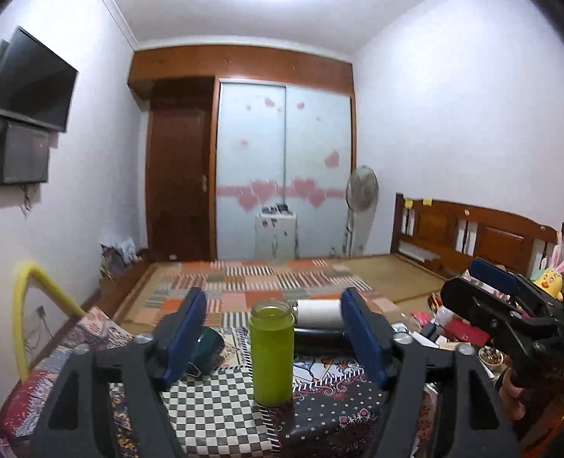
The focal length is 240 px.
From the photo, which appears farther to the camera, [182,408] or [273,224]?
[273,224]

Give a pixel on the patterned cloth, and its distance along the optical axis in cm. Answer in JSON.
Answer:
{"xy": [213, 409], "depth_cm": 27.8}

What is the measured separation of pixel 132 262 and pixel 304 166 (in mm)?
1940

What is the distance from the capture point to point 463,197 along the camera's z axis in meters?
1.16

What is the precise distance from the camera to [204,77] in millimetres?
2002

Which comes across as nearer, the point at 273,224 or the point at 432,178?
the point at 432,178

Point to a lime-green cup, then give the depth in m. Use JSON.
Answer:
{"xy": [271, 356], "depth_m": 0.279}

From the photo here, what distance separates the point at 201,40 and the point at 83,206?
205.3 cm

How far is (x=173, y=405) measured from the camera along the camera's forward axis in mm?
270

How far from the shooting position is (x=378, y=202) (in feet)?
7.07

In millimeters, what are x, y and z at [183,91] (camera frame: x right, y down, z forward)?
(-1161, -1655, 2289)

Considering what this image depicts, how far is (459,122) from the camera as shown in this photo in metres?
1.09

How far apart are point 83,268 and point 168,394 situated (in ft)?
5.38

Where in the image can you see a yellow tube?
(19, 309)

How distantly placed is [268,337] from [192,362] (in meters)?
0.17

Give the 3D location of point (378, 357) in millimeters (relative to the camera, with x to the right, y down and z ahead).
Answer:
(38, 50, 77)

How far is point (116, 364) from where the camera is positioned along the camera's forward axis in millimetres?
63

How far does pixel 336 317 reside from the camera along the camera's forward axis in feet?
1.58

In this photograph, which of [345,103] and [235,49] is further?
[345,103]

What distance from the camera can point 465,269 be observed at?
3.711 feet
